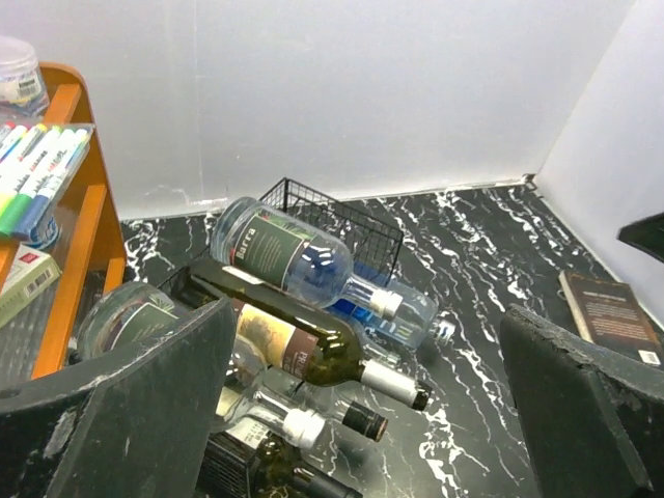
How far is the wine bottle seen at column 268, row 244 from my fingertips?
378 mm.
